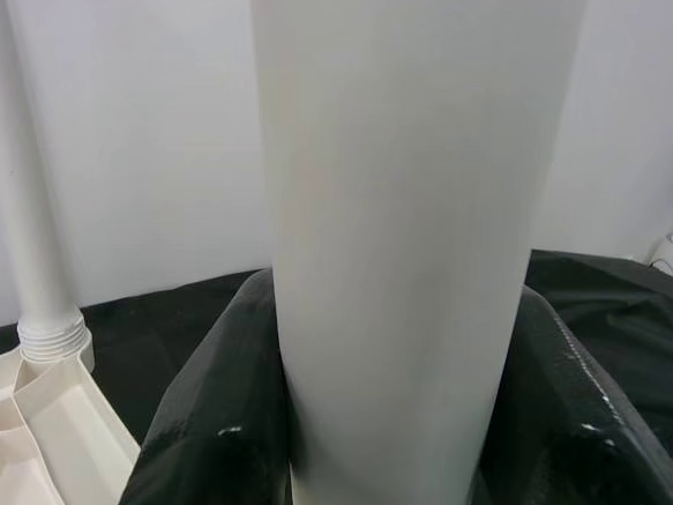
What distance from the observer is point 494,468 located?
0.07 m

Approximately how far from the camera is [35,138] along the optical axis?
1.096 feet

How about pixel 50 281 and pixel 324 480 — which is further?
pixel 50 281

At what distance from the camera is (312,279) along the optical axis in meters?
0.06

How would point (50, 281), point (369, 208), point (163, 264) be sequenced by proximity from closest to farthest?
point (369, 208), point (50, 281), point (163, 264)

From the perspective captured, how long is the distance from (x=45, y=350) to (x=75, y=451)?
81mm

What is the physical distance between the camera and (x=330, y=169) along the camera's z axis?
53mm

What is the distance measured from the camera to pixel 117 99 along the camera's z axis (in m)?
0.40

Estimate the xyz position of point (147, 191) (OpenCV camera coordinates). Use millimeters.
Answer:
(-178, -57, 438)

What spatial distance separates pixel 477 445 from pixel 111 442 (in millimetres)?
384

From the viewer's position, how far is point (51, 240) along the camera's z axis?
349 millimetres

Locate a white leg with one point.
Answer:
(413,150)

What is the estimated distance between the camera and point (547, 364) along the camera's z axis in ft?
0.20

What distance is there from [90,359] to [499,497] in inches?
16.54

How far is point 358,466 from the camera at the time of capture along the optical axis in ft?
0.21

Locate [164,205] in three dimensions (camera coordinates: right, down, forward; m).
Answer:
(-0.167, -0.046, 0.453)

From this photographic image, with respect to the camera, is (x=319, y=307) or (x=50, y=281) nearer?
(x=319, y=307)
